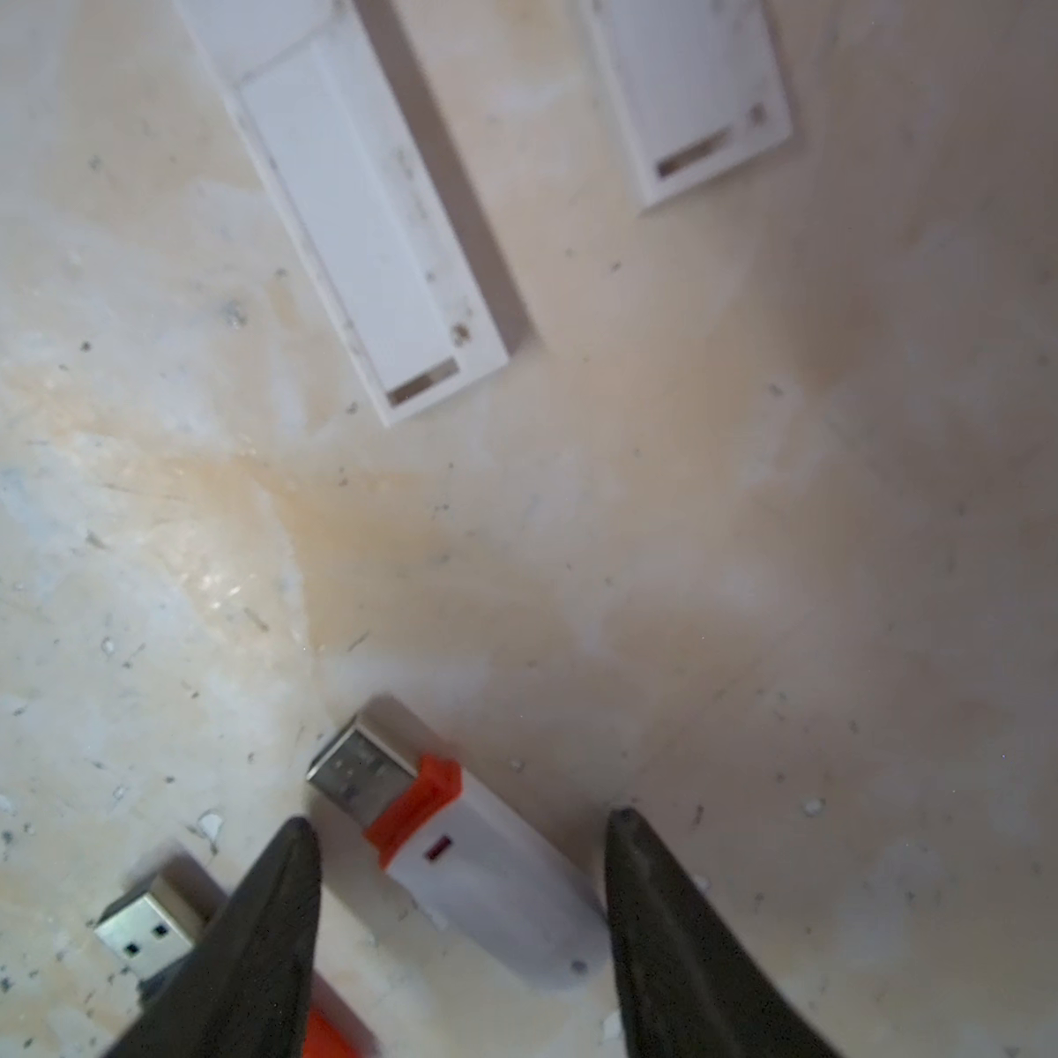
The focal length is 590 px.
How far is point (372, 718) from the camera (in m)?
0.094
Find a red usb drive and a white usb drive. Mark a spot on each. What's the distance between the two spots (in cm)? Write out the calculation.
Red usb drive: at (146, 925), depth ≈ 9.5 cm
White usb drive: at (481, 865), depth ≈ 9.3 cm
Offset across the image ≈ 5.5 cm
Depth offset = 9.5 - 9.3 = 0.2 cm
Straight-line distance = √(offset across the image² + depth offset²) = √(5.5² + 0.2²) = 5.5 cm
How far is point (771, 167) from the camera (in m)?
0.076
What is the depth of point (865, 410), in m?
0.083
